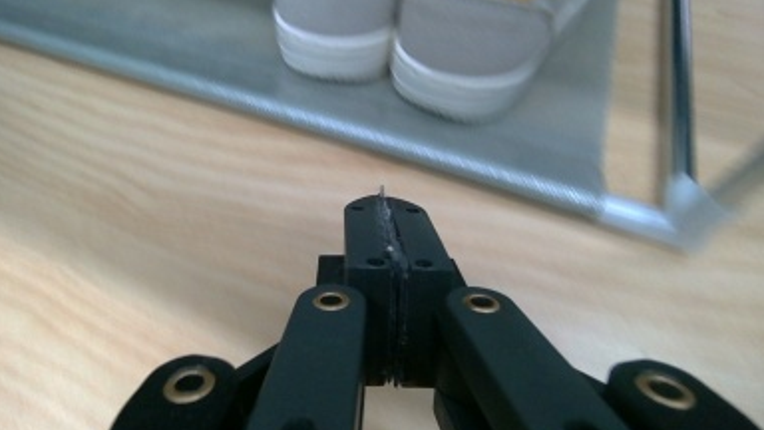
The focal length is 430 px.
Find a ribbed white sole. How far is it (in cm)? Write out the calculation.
Position in the image: (341, 58)
Edge pixels: (277, 41), (387, 58)
Size in pixels = √((387 − 277)² + (58 − 41)²) = 111 px
Actual size ≈ 5.2 cm
Depth = focal length × actual size ÷ size in pixels = 430 × 5.2 ÷ 111 = 20.1 cm
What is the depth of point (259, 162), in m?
0.179
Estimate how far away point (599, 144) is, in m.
0.183
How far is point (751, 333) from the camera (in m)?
0.139
